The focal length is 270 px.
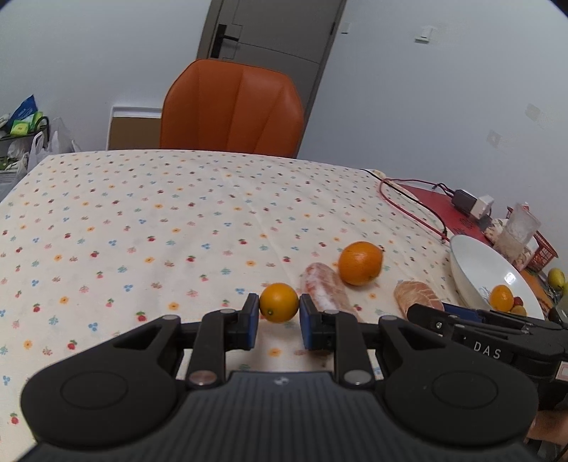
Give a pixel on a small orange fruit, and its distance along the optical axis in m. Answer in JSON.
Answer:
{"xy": [279, 302], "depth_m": 0.147}

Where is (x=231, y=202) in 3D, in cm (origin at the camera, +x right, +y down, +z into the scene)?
(-5.9, -4.2, 31.1)

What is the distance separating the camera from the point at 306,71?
1.619 metres

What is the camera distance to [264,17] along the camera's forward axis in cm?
127.3

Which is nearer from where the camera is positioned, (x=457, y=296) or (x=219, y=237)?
(x=219, y=237)

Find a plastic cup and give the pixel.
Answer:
(516, 231)

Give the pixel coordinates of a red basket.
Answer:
(543, 248)

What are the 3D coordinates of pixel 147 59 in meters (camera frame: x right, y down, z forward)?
(-0.830, -1.106, 1.214)

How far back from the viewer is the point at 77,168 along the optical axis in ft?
0.941

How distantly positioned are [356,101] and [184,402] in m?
1.636

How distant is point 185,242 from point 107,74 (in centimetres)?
170.8

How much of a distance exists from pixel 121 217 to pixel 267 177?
226 millimetres

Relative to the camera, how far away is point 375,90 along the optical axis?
1221 mm

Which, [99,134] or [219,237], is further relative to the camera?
[99,134]

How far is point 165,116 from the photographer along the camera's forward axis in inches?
28.30

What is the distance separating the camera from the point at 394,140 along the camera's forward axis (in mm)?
1148

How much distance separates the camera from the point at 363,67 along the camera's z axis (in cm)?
127.3

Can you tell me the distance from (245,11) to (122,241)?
1745 millimetres

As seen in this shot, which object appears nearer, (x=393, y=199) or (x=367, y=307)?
(x=367, y=307)

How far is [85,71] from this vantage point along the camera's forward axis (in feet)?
3.487
